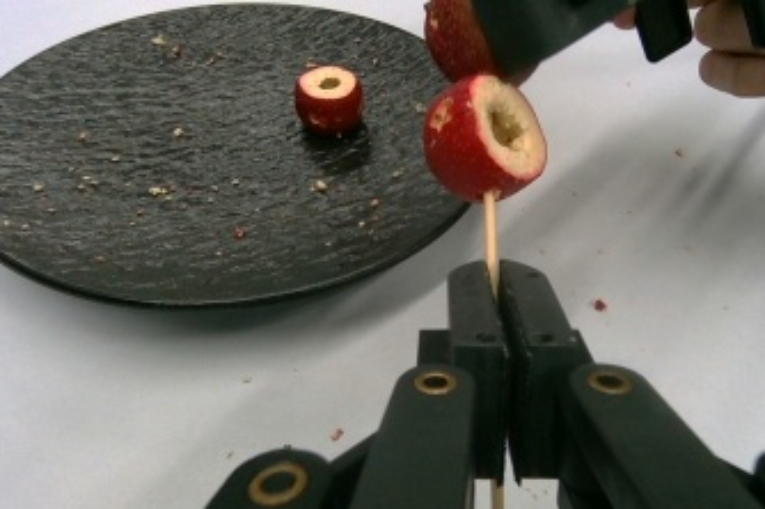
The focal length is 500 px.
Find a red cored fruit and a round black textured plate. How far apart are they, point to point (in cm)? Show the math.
Red cored fruit: at (484, 143), depth ≈ 9.2 cm
Round black textured plate: at (143, 166), depth ≈ 19.8 cm
Gap in the image plane ≈ 12.9 cm
Depth gap = 19.8 − 9.2 = 10.6 cm
Total distance = √(gap in the image plane² + depth gap²) = √(12.9² + 10.6²) = 16.7 cm
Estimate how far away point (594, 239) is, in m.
0.212
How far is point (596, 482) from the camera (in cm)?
6.7
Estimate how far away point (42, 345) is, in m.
0.157
